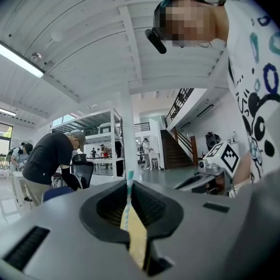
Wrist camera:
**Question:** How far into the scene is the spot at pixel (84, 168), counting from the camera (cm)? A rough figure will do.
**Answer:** Approx. 104 cm

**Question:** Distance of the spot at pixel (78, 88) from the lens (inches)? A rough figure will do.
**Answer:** Approx. 67 in

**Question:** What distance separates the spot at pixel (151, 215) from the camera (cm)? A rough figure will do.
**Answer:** Approx. 7 cm

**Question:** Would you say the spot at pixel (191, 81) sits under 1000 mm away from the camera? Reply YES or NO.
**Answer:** NO

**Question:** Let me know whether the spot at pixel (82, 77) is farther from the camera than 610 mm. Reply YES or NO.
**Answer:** YES

